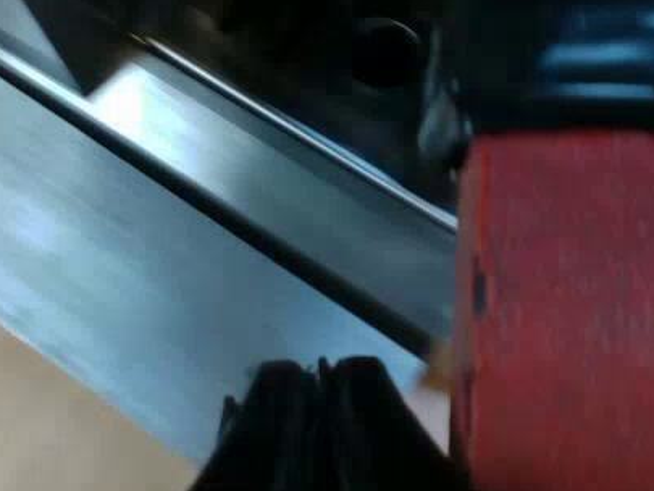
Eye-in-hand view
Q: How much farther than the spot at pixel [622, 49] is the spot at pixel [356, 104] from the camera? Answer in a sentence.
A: Subtracting the depth of the spot at pixel [622, 49] from that of the spot at pixel [356, 104] gives 0.149 m.
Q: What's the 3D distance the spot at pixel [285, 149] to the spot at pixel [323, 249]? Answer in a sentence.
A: The straight-line distance between the spot at pixel [285, 149] and the spot at pixel [323, 249] is 0.027 m.
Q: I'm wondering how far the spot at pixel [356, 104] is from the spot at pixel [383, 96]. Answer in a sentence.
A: As the crow flies, the spot at pixel [383, 96] to the spot at pixel [356, 104] is 0.007 m.
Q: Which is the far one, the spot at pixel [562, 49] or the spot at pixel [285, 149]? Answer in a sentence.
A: Comparing the spot at pixel [285, 149] and the spot at pixel [562, 49], the more distant object is the spot at pixel [285, 149].
